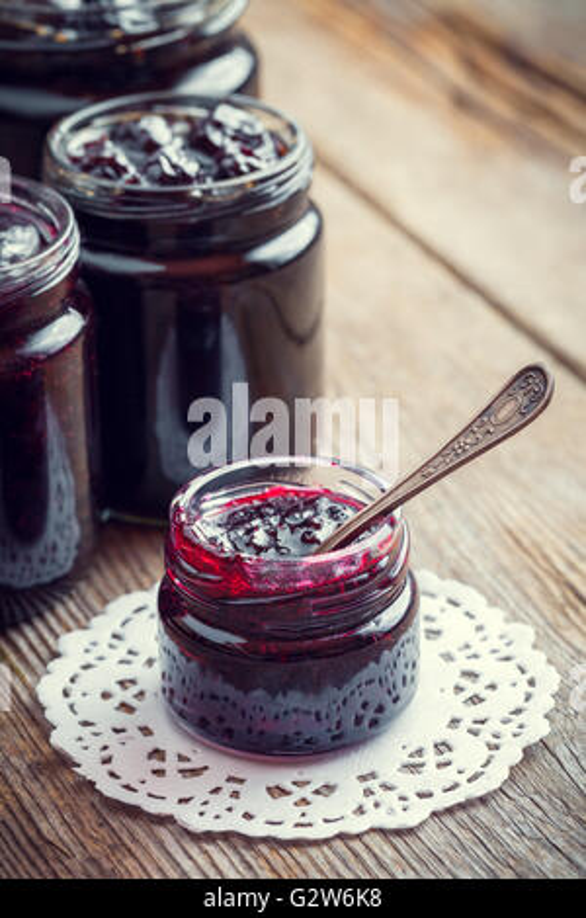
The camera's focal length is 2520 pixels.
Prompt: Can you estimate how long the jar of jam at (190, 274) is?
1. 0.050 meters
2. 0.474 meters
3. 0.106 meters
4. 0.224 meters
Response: 3

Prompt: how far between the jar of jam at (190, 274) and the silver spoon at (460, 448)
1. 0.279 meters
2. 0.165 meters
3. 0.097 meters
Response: 3

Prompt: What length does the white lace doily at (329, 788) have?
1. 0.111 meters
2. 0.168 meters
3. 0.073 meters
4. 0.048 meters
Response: 1

